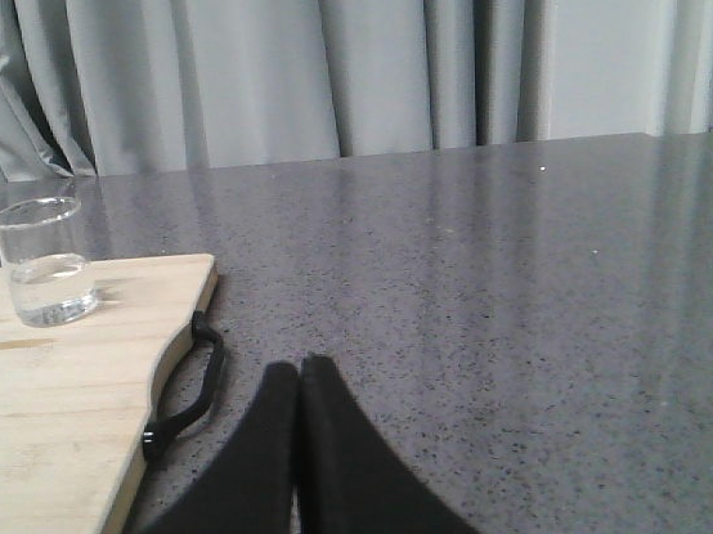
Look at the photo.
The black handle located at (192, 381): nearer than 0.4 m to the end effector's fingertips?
Yes.
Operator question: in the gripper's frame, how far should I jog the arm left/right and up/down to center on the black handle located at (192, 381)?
0.055 m to the left and 0.111 m down.
